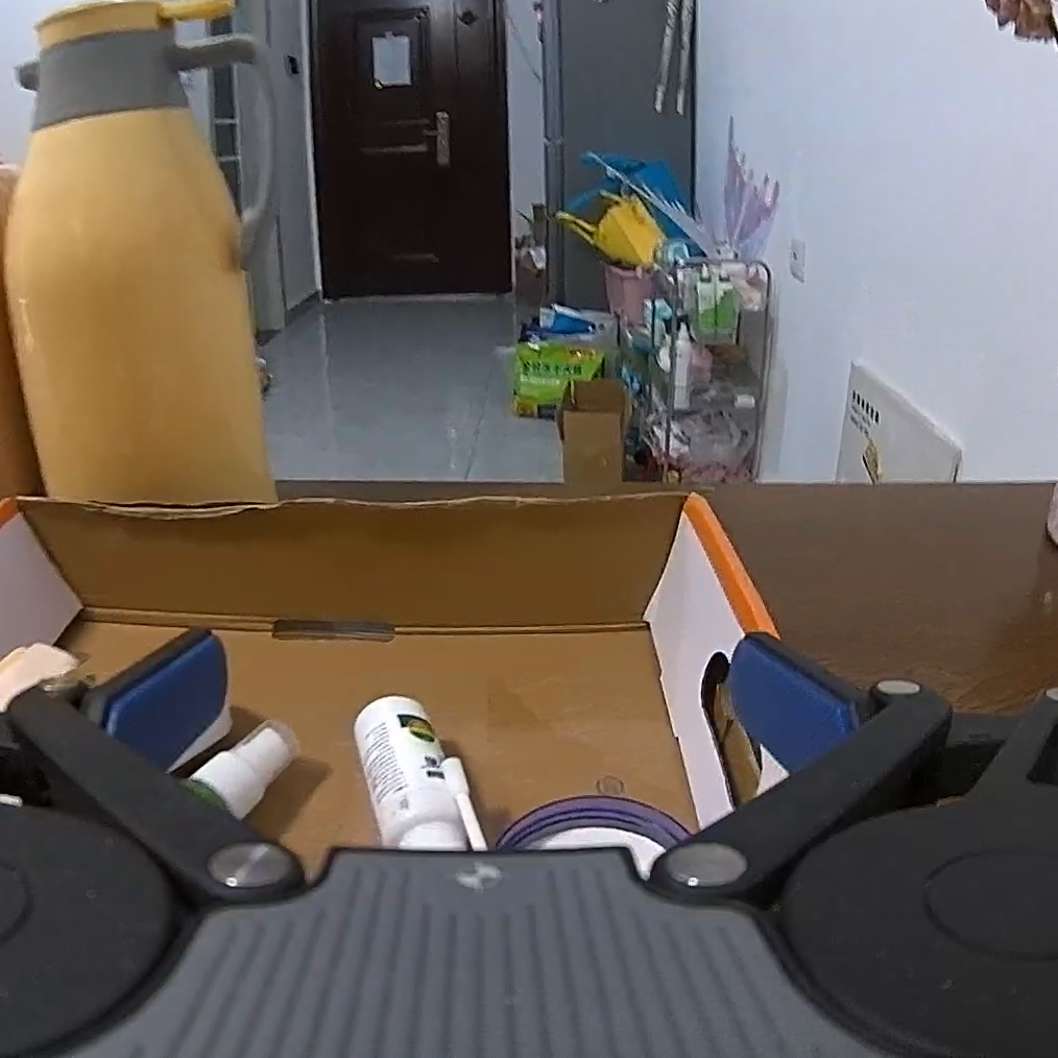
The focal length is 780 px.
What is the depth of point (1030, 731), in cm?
6.8
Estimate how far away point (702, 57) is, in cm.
239.3
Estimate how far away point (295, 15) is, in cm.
400.2
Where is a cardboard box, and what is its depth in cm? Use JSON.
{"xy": [597, 405], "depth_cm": 213.6}
